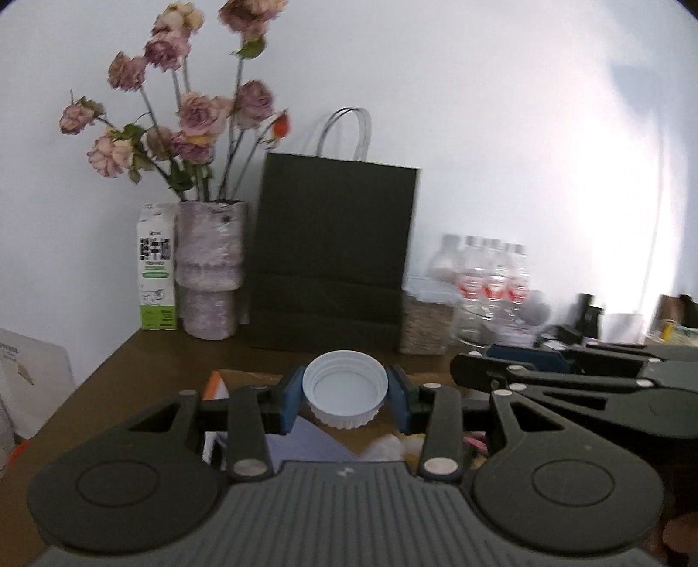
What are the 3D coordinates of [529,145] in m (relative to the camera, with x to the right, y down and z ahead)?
(0.411, -0.328, 0.594)

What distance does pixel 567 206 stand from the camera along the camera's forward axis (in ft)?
2.098

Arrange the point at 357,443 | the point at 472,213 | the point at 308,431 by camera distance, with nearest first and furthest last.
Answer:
the point at 308,431 < the point at 357,443 < the point at 472,213

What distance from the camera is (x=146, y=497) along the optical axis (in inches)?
1.69

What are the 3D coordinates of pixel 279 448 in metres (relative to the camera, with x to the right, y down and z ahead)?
(-0.062, 0.144, 0.271)

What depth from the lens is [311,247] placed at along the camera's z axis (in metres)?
0.514

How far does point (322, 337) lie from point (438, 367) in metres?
0.211

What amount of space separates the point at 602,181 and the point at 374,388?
2.910 ft

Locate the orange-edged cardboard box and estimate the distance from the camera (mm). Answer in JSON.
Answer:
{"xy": [216, 384], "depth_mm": 306}

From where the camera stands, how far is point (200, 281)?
19.64 inches

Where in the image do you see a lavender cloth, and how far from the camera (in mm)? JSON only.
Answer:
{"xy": [305, 442], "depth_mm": 293}

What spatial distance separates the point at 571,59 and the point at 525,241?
1.764 ft

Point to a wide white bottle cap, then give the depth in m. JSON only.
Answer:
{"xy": [344, 392], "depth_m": 0.142}

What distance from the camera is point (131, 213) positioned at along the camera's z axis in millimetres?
569

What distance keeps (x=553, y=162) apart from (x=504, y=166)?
0.487 ft

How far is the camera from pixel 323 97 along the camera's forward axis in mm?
542

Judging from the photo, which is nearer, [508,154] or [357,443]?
[357,443]

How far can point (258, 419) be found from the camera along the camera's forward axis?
8.0 centimetres

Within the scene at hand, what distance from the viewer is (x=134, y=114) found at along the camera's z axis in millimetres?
504

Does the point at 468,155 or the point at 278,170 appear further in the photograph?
the point at 468,155
